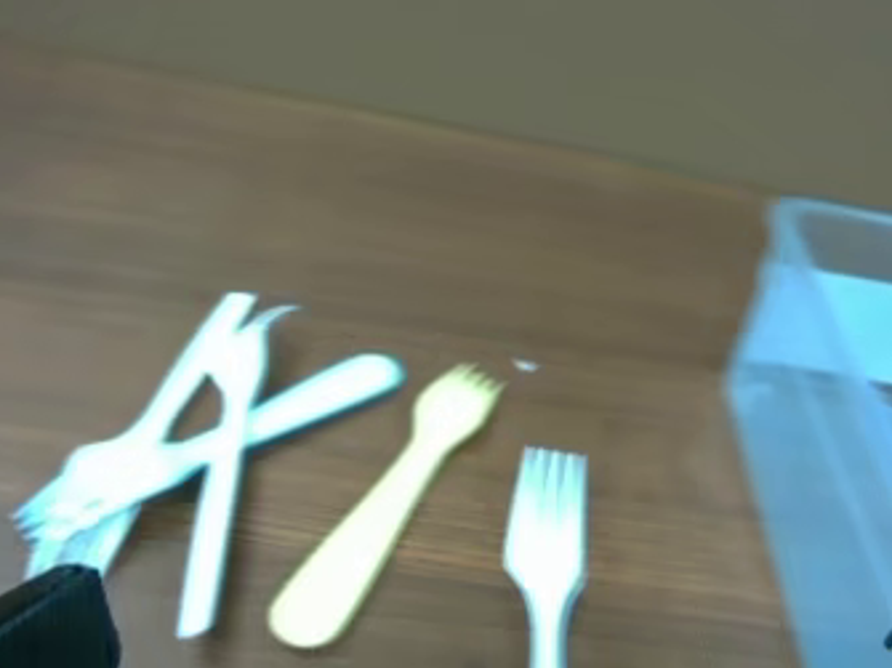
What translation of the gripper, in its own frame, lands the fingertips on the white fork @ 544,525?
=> Measured from the fingertips in gripper coordinates, the white fork @ 544,525 lies 0.7 cm to the right, 15.2 cm down and 19.1 cm forward.
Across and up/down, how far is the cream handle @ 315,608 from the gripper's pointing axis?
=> Move 6.9 cm to the left and 14.2 cm down.
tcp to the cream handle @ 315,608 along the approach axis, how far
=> About 13.9 cm along the axis.
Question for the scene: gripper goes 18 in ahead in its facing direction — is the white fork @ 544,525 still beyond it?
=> No.
